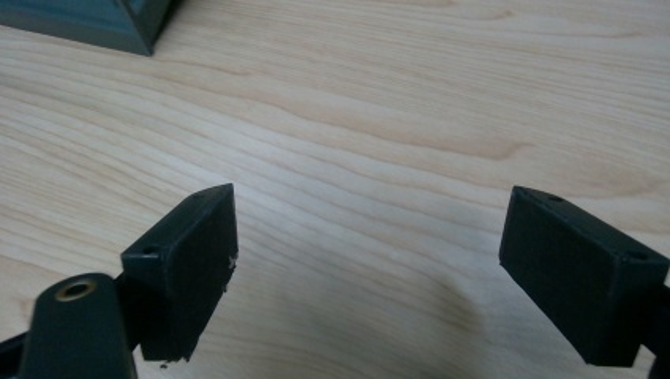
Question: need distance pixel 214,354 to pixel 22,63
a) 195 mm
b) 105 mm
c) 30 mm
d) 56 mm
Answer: a

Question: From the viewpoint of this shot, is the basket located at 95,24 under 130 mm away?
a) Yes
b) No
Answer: b

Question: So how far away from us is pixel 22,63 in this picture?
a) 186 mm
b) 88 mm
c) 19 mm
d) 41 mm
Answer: a

